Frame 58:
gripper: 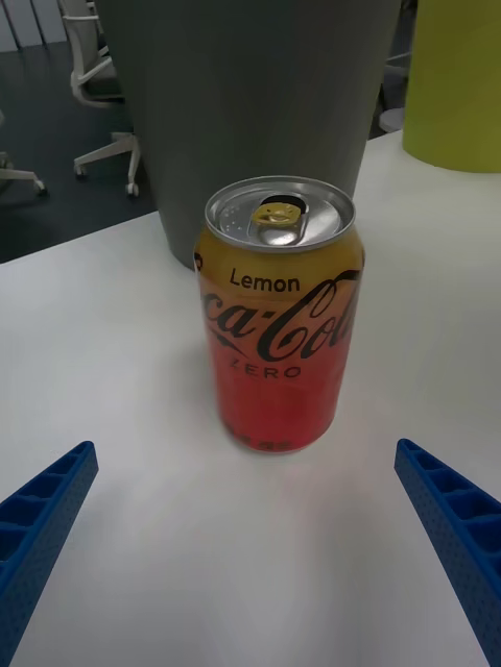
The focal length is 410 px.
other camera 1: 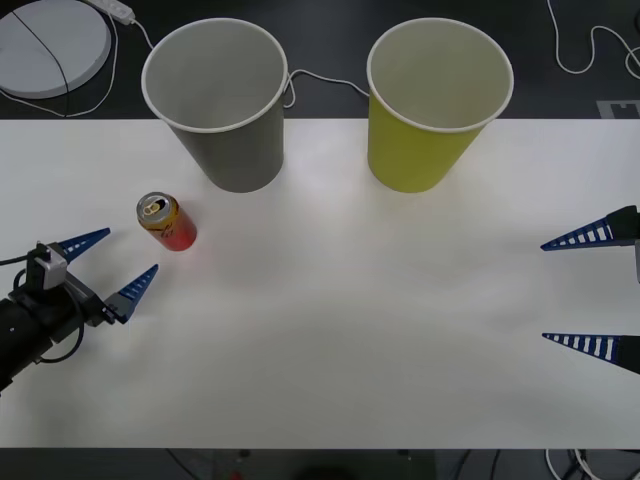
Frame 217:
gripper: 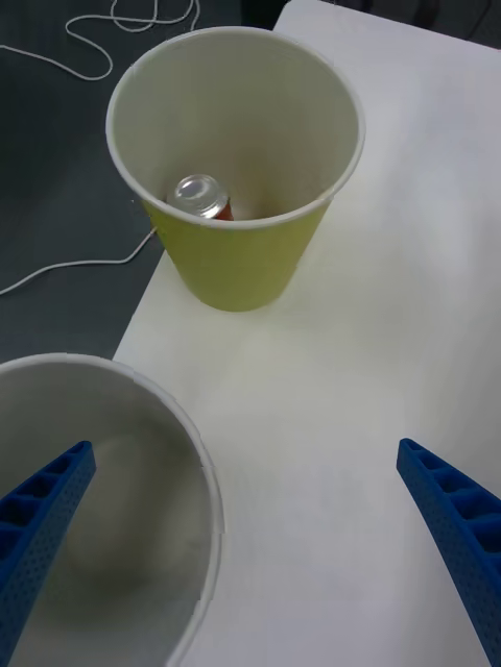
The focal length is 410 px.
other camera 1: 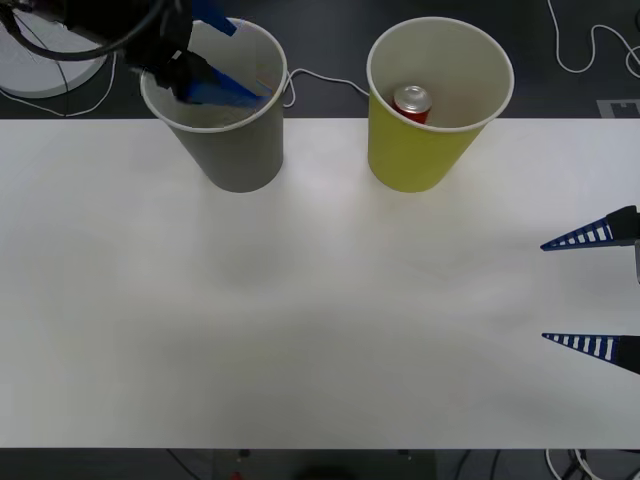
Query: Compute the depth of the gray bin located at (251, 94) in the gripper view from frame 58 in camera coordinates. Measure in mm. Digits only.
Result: 216
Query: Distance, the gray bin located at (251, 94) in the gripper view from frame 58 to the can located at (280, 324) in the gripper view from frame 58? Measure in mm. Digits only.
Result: 146
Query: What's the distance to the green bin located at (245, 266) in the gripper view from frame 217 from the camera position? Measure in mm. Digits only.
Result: 375
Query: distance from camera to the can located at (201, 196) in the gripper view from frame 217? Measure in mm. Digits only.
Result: 371
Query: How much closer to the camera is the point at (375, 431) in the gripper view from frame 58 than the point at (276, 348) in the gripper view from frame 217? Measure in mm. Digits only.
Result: 298
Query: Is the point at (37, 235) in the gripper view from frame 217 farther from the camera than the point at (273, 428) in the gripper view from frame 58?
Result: yes
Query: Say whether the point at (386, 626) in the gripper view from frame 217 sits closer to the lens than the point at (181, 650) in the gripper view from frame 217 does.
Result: no
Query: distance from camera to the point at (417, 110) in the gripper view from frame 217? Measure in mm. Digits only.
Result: 655
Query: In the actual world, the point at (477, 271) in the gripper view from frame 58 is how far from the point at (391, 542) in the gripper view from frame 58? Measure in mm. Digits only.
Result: 228
